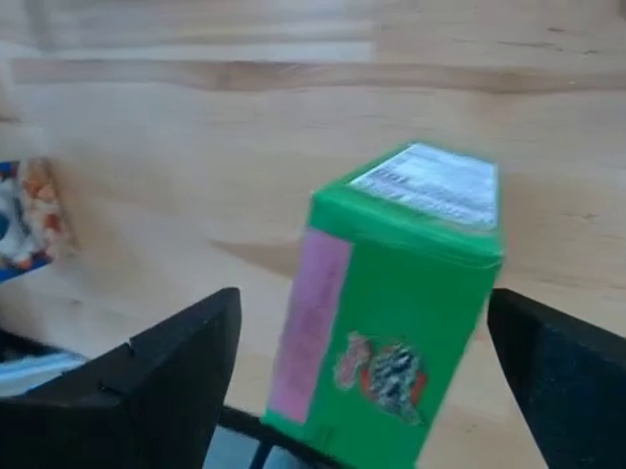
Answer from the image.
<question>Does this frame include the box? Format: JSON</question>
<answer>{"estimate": true}</answer>
